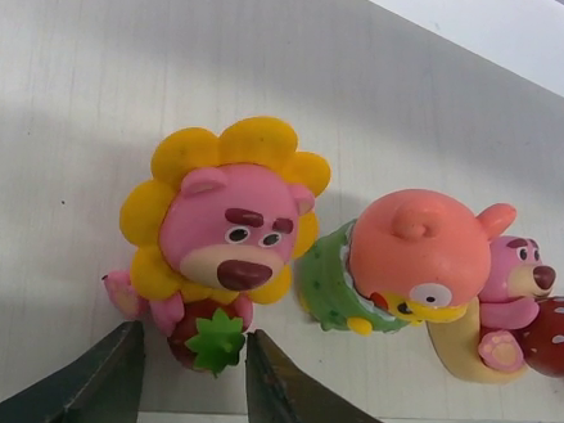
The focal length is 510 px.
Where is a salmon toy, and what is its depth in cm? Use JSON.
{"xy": [407, 262], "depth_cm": 13.8}
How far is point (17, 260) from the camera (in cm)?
14.3
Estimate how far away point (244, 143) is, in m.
0.121
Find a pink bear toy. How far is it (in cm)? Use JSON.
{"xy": [518, 280], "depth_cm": 19.0}
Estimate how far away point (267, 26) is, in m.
0.209
